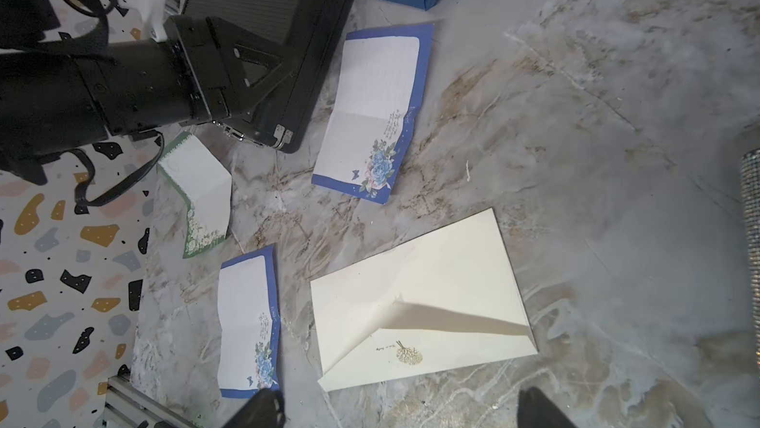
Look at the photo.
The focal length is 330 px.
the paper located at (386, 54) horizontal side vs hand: Left.
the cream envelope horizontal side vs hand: Right.
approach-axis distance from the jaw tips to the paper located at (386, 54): 32.8 cm.
